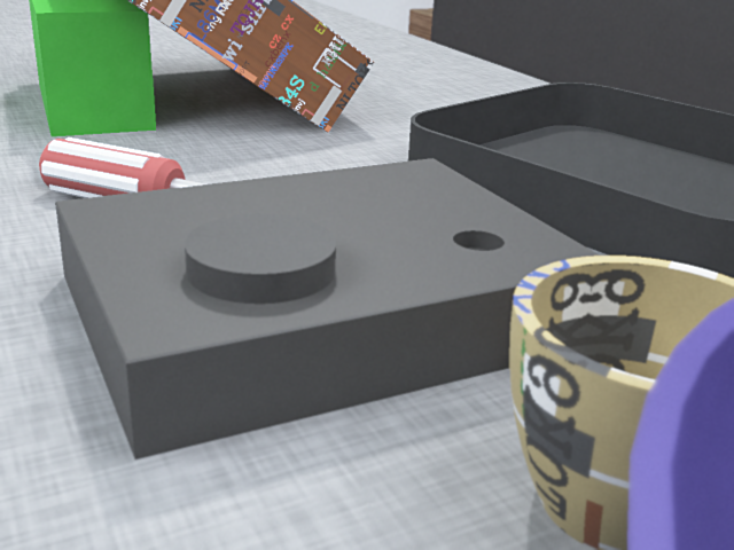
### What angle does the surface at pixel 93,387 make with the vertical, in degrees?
90

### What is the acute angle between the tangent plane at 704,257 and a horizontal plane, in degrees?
90

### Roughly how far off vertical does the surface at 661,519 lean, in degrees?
90

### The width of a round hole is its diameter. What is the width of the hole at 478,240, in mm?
16

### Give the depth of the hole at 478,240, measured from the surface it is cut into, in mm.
6

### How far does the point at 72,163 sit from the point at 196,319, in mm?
162

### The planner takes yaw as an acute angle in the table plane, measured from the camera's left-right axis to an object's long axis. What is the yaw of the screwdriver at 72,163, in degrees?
23

